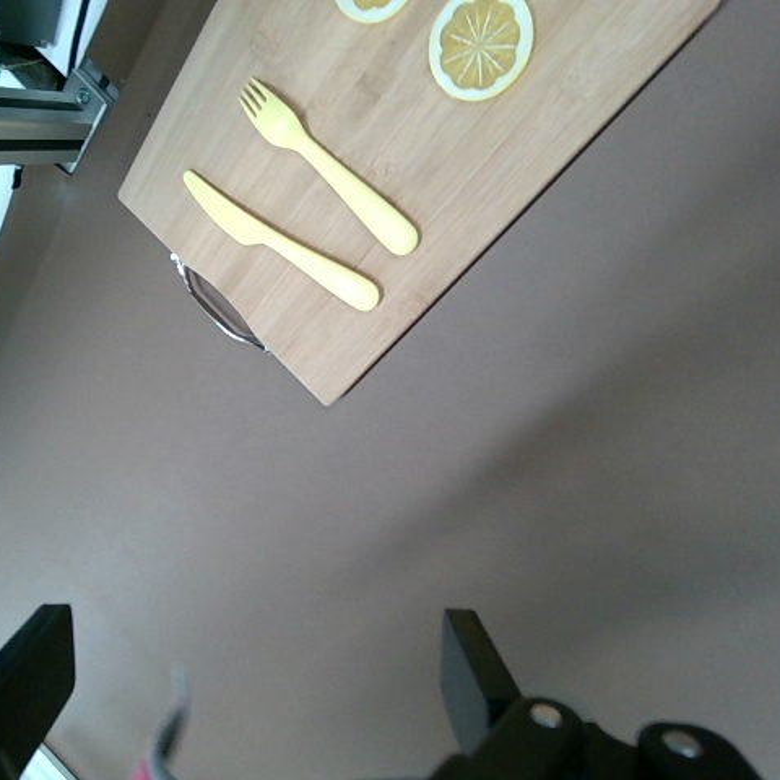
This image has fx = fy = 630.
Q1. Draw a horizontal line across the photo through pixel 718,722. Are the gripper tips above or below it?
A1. Above

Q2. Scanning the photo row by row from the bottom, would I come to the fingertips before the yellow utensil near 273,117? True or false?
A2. True

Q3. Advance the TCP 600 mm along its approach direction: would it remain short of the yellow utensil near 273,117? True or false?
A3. False

